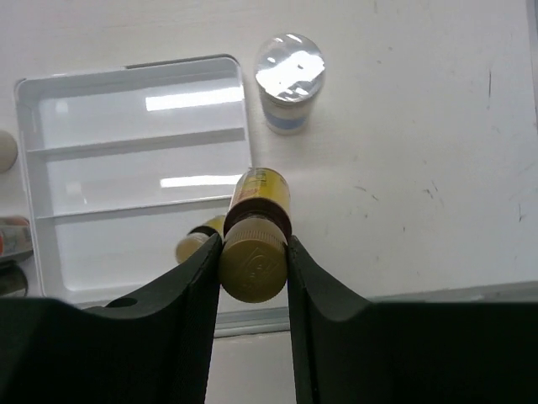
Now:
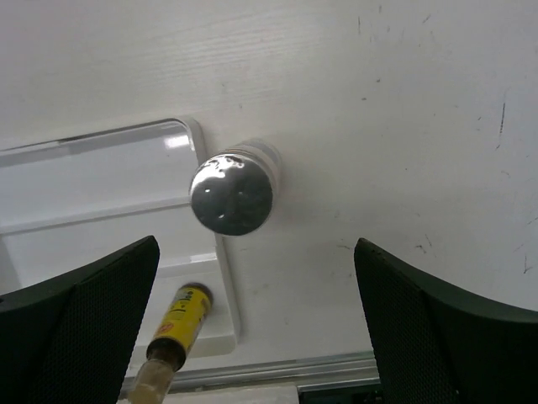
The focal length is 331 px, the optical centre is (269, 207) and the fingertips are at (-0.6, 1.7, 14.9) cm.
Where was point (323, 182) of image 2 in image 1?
[343, 128]
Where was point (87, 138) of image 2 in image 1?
[150, 66]
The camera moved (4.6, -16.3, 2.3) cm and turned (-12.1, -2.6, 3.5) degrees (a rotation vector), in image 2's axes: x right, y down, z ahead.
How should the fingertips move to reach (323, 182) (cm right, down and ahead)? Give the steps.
Same point in image 1: (343, 128)
Lens distortion: small
With the camera's turn undone = (343, 128) rotated by (12.1, 2.6, -3.5) degrees = (358, 42)
Parallax in y = 42 - 182 = -140 px
Pixels from centre = 42 - 207 = -165 px
Depth = (focal length × move down - pixels from centre × move ahead) / parallax = (331 × (-16.3) - (-165) × 2.3) / (-140) = (-5395.3 - (-379.5)) / (-140) = -5015.8 / (-140) = 35.8 cm
Right of the camera = (x - centre x) × depth / focal length = (323 - 269) × 35.8 / 331 = 5.8 cm
Down from the camera = (y - centre y) × depth / focal length = (182 - 207) × 35.8 / 331 = -2.7 cm
From the fingertips = (right, down, depth) - fingertips = (5.8, -2.7, 35.8) - (-0.6, 1.7, 14.9) = (6.4, -4.4, 20.9) cm
Would the fingertips close on that exact spot? no
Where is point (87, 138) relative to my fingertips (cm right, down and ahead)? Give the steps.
Same point in image 1: (150, 66)
Lens distortion: small
With the camera's turn undone = (150, 66) rotated by (12.1, 2.6, -3.5) degrees = (142, -14)
Parallax in y = -14 - 138 = -152 px
Pixels from centre = -14 - 207 = -221 px
Depth = (focal length × move down - pixels from centre × move ahead) / parallax = (331 × (-16.3) - (-221) × 2.3) / (-152) = (-5395.3 - (-508.3)) / (-152) = -4887 / (-152) = 32.2 cm
Right of the camera ≈ -18.0 cm
Down from the camera ≈ -6.8 cm
From the fingertips = (right, down, depth) - fingertips = (-18.0, -6.8, 32.2) - (-0.6, 1.7, 14.9) = (-17.4, -8.5, 17.3) cm
Would the fingertips close on that exact spot? no
